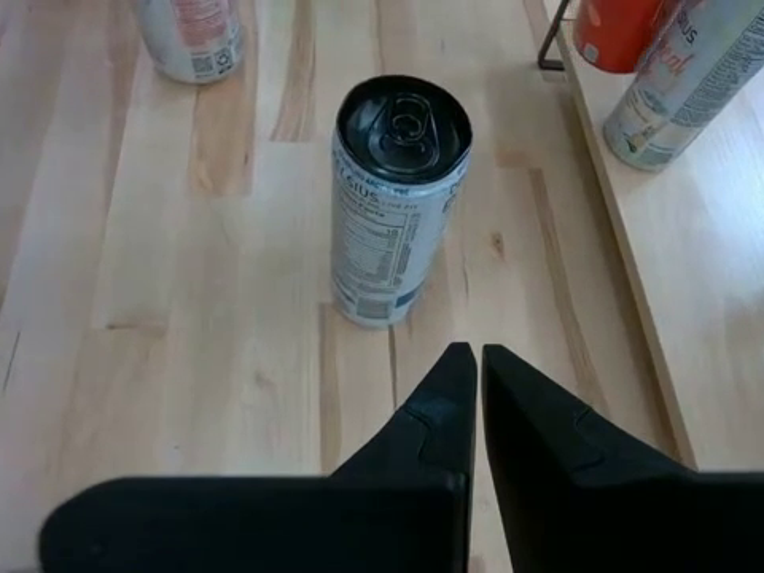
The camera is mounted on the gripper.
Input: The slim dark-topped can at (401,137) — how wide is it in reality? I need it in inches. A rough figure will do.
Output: 2 inches.
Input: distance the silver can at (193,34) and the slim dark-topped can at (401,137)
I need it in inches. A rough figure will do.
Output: 9 inches.
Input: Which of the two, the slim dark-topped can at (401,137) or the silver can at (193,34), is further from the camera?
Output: The silver can.
